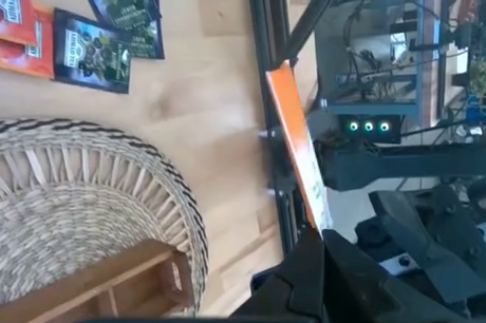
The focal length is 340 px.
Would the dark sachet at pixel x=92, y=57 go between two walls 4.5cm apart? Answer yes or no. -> no
